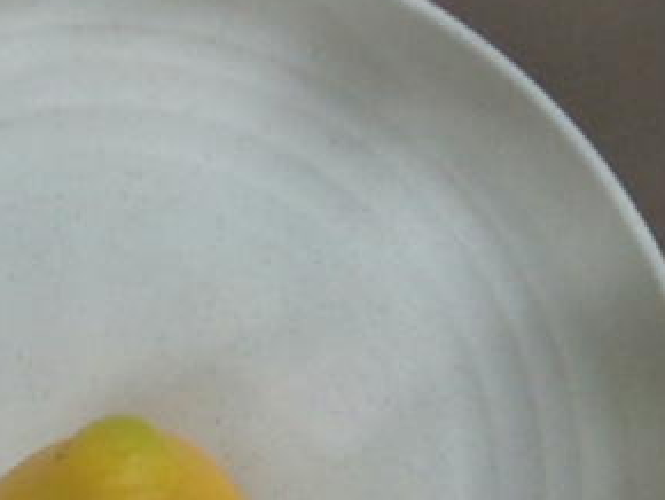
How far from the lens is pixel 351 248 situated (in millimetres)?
177

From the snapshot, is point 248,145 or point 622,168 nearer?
point 248,145

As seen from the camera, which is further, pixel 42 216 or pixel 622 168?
pixel 622 168

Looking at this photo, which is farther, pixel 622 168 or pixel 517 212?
pixel 622 168

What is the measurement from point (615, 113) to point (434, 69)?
1.97 inches

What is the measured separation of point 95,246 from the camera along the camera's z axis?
0.557 feet

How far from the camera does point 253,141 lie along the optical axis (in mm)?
171

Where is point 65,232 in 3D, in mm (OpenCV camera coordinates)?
(-52, -3, 169)

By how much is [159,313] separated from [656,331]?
9.0cm

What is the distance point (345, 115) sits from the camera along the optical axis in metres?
0.17

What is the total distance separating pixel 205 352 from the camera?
175 millimetres

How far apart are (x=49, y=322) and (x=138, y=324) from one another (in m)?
0.02

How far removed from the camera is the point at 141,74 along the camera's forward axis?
164mm

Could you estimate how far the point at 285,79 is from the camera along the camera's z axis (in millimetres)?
167

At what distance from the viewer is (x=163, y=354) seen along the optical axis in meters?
0.17

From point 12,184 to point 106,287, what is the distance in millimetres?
27

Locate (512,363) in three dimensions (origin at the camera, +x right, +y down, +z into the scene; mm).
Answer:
(34, 22, 177)

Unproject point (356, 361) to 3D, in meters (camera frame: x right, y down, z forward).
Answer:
(0.004, 0.022, 0.179)

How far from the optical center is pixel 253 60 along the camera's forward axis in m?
0.17

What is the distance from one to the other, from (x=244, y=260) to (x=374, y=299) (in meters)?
0.03
